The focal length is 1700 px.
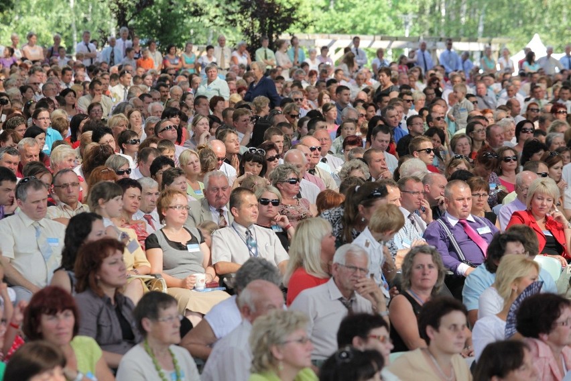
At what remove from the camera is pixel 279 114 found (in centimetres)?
2274

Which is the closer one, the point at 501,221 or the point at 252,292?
the point at 252,292

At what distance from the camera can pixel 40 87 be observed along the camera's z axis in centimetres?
3010

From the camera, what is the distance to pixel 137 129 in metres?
21.9

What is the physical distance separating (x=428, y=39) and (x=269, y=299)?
148ft

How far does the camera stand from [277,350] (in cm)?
798

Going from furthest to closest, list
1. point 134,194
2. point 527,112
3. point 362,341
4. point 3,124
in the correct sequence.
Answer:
1. point 527,112
2. point 3,124
3. point 134,194
4. point 362,341

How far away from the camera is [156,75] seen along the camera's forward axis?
3455 cm

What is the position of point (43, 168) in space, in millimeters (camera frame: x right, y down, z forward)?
(-2098, -195, 14787)

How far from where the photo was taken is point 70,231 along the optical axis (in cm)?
1051

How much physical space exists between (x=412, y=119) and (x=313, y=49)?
59.4 feet

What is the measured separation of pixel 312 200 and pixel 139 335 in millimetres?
7369

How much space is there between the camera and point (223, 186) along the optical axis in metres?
14.8

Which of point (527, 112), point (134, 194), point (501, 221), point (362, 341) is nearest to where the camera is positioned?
point (362, 341)

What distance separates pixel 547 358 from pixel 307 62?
99.8 feet

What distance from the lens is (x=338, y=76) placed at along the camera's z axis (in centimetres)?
3528

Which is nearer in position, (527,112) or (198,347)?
(198,347)

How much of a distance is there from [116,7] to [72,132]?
2516 cm

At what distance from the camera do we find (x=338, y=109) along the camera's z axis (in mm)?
28553

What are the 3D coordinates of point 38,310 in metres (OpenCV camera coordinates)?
(-1.22, 0.59, 8.39)

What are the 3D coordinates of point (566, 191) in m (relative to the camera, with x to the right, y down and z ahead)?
(2.81, 0.01, 17.04)

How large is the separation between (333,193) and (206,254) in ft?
5.63

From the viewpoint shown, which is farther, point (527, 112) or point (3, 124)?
point (527, 112)
